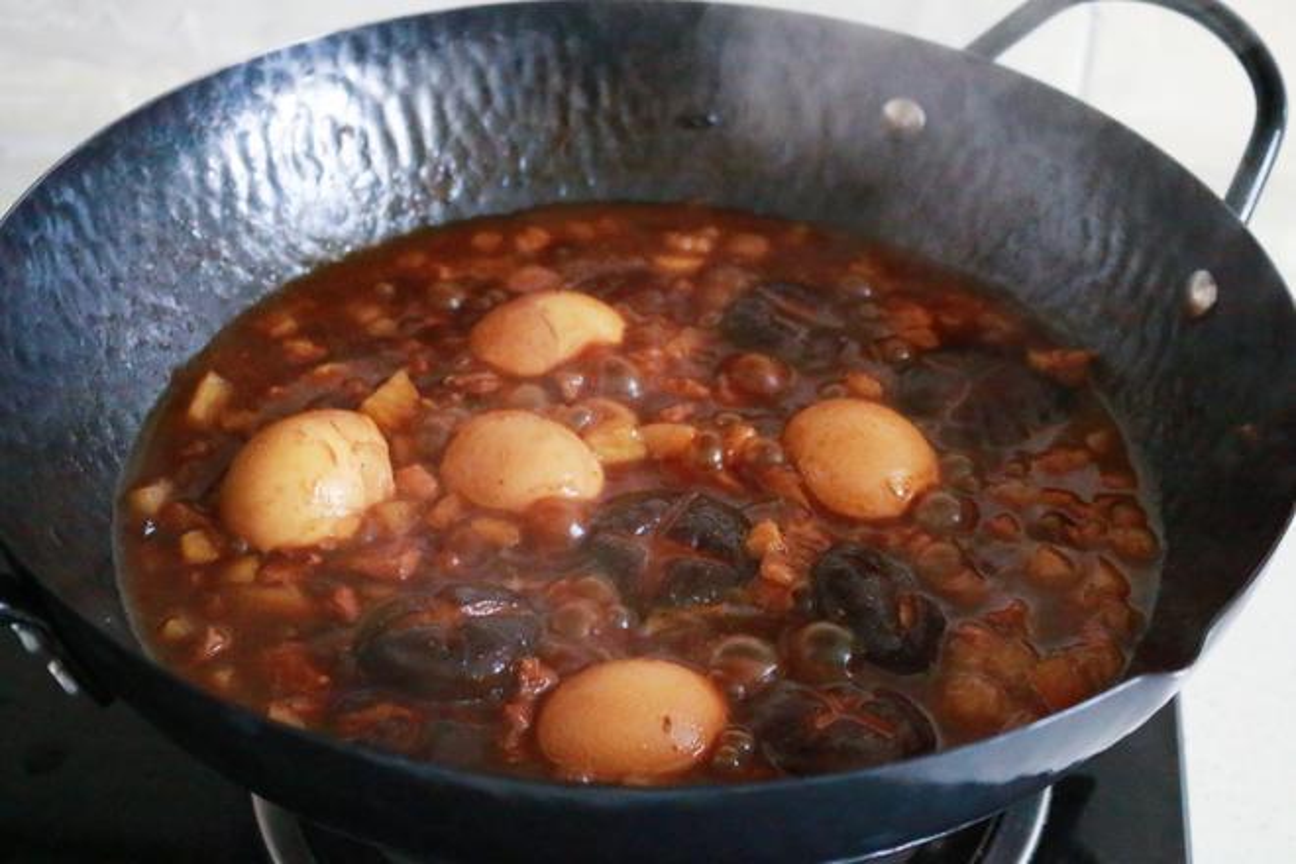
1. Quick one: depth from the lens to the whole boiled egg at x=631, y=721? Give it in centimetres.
57.5 cm
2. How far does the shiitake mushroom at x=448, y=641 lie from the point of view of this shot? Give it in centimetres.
60.3 cm
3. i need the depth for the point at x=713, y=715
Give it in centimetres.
58.5 cm
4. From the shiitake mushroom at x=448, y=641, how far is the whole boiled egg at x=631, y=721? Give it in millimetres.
60 mm
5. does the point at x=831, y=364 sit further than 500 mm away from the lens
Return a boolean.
true
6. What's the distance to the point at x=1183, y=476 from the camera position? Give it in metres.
0.664 m
